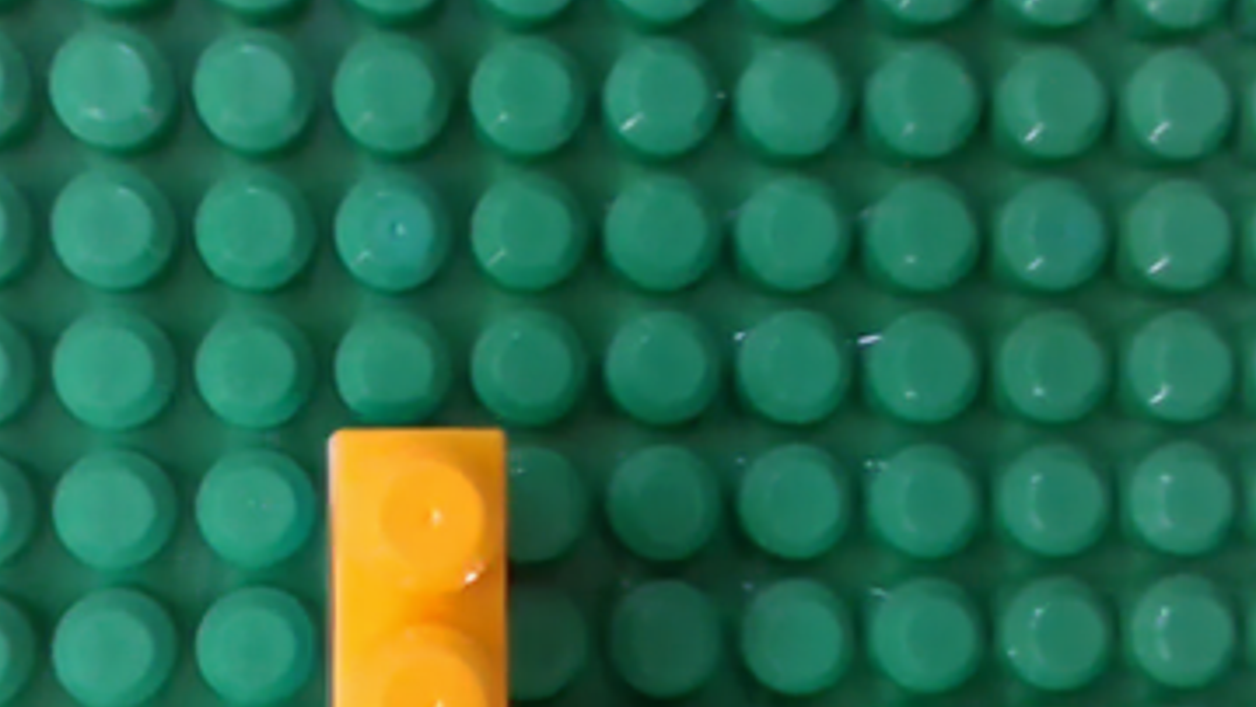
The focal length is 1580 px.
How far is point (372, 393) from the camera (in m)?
0.360
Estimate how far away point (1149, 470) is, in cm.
38.0
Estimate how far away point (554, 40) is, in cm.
37.1
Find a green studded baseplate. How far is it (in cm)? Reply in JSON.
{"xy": [918, 232], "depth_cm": 37.3}
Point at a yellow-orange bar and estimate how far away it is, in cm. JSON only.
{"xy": [418, 481], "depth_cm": 26.8}
